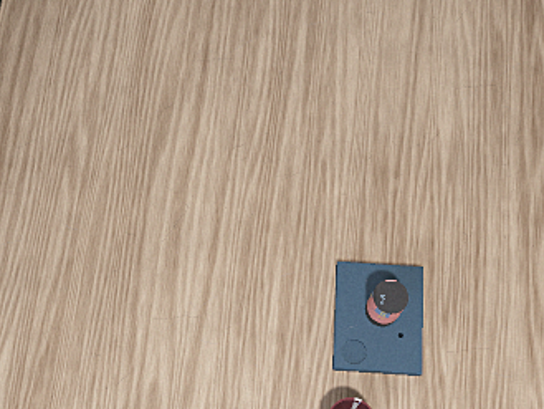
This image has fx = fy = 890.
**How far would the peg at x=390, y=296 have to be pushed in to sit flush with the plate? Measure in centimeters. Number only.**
5.9

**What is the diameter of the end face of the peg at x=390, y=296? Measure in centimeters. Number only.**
3.5

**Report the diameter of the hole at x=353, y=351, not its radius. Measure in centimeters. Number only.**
2.6

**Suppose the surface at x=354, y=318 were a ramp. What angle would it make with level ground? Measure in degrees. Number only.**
0

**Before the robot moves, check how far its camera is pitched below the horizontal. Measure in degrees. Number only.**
70

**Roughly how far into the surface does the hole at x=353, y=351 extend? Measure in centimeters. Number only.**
0.4

